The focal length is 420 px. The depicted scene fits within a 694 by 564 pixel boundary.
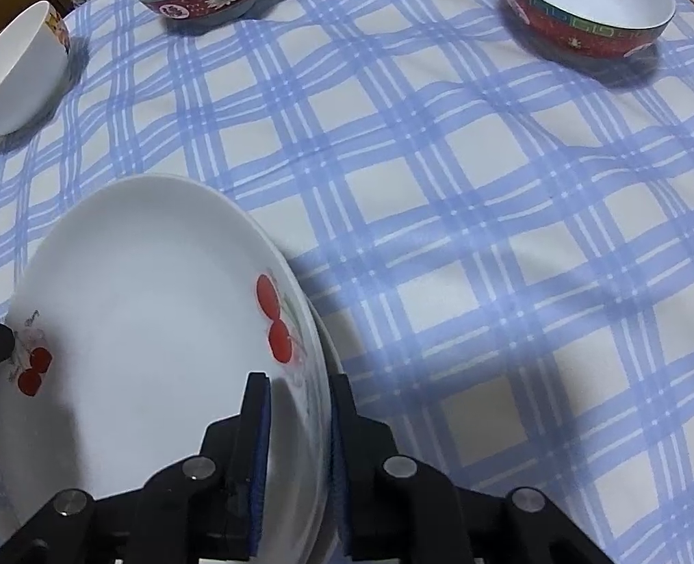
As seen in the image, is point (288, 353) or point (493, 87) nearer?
point (288, 353)

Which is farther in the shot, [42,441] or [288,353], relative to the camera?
[42,441]

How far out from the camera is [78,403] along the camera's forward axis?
16.4 cm

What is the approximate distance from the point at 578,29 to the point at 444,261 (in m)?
0.136

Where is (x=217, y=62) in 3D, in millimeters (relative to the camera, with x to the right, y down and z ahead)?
(-78, -139, 231)

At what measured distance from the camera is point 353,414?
0.099 meters

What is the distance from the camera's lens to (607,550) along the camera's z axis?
0.404ft

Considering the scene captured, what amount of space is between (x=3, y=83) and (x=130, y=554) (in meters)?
0.330

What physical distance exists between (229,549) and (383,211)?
14.5 centimetres

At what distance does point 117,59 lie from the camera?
0.862 feet

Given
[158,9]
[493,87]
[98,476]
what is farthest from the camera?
[158,9]

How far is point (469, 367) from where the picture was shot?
160 millimetres

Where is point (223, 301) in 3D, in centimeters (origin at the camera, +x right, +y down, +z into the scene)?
(-4.6, 0.7, 15.2)

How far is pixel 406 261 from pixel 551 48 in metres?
0.155

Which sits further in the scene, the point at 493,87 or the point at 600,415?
the point at 493,87

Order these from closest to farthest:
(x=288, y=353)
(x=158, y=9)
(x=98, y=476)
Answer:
(x=288, y=353)
(x=98, y=476)
(x=158, y=9)

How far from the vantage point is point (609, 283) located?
0.496ft

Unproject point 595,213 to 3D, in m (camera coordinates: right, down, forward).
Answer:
(0.107, -0.029, 0.157)

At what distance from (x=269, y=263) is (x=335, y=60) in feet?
0.461

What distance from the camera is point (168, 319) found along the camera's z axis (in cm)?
16.3

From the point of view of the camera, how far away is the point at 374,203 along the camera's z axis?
0.181m

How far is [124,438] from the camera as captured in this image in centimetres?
15.5

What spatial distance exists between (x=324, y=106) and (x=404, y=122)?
4.4cm
